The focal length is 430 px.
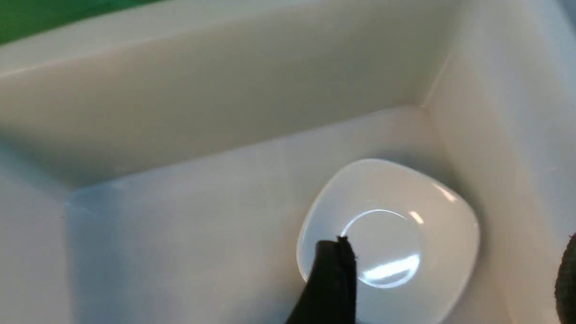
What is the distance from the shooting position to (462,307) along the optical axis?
1.118 ft

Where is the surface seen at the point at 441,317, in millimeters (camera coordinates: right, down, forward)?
(121, 122, 336)

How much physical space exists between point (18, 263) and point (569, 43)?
1.294ft

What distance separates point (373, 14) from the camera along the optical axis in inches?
11.33

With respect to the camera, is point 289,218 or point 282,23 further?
point 289,218

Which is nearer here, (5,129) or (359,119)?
(5,129)

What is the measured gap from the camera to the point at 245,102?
1.127 ft

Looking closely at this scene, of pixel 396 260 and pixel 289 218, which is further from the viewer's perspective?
pixel 289 218

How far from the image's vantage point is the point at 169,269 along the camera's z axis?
368 mm

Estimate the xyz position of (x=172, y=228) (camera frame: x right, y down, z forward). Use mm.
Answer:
(-102, 59, 381)

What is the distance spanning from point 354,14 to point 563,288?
227mm

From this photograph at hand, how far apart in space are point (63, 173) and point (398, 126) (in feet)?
0.984

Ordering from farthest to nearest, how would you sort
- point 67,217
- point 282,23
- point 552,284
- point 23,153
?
1. point 67,217
2. point 23,153
3. point 282,23
4. point 552,284

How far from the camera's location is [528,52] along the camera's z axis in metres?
0.257

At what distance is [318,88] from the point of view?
350 millimetres

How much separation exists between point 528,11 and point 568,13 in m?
0.137

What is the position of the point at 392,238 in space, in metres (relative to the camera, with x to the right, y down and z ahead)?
(0.088, 0.065, 0.360)

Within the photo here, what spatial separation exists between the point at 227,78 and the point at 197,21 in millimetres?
50

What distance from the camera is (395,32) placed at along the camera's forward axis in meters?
0.308

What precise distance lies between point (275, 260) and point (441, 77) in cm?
20.5

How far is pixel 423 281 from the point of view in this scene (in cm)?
34.6

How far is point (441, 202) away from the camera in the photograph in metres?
0.343

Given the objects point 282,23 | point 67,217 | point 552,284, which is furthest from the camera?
point 67,217
